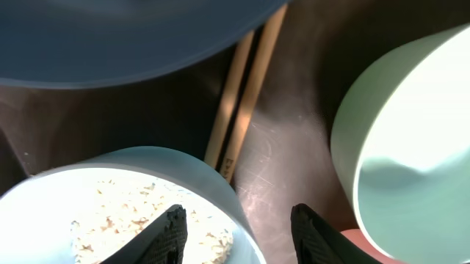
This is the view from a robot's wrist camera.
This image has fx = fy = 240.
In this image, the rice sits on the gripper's left.
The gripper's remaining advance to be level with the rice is 0.034 m.
